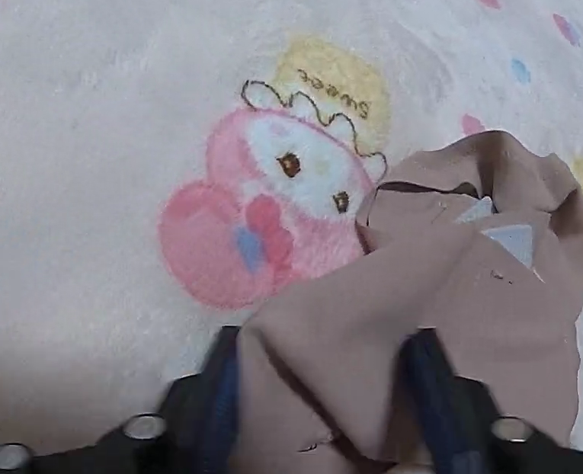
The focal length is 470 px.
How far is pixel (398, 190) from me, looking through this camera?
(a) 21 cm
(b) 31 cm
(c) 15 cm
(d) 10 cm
c
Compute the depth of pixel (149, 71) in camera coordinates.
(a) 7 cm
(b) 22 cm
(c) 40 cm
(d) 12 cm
d
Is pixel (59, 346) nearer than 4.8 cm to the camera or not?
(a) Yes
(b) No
b
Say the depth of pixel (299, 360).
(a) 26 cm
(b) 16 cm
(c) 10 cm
c
